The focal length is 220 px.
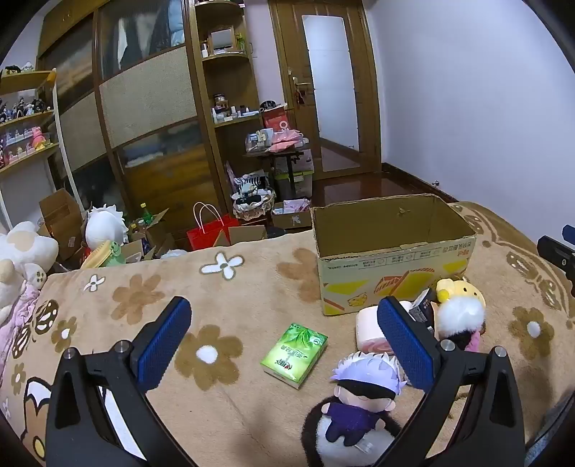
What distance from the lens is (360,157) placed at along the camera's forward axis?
2.02 metres

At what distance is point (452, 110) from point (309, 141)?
4.098 ft

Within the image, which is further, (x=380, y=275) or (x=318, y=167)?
(x=318, y=167)

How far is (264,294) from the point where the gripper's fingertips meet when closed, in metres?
0.25

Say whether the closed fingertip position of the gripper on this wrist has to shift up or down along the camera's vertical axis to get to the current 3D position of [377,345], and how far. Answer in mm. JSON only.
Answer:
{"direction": "down", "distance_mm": 96}

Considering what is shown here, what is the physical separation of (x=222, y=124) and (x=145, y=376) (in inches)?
52.16

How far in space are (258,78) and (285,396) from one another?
196.6 cm

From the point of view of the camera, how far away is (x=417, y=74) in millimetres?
1147

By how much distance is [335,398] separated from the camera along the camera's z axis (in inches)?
7.96

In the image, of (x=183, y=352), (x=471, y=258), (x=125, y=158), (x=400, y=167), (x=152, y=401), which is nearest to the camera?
(x=152, y=401)

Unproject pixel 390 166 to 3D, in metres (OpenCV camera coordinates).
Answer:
(1.057, -0.679, 1.969)

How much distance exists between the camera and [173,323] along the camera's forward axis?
82 millimetres

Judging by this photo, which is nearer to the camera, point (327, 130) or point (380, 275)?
point (380, 275)

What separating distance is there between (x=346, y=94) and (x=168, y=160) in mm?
1630

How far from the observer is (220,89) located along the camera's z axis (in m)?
1.21

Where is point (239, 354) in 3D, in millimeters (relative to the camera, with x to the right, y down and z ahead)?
(-64, 167, 274)

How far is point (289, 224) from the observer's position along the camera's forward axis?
1333 millimetres

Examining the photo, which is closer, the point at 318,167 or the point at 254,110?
the point at 254,110

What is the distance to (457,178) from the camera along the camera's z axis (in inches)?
46.07

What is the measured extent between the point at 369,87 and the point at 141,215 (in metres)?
2.23

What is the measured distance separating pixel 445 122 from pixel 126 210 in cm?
235.5

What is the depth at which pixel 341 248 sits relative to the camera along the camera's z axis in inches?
16.13

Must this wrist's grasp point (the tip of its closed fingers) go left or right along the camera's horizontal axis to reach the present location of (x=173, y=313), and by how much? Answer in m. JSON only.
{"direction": "left", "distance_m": 0.049}

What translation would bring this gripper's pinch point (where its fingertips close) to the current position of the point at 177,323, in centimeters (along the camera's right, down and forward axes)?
(-4.8, 0.5, -4.5)

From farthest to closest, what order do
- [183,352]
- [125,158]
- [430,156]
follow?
1. [430,156]
2. [125,158]
3. [183,352]

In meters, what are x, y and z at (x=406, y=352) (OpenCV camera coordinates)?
(0.048, 0.047, 0.069)

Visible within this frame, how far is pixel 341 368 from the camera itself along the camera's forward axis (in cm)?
21.4
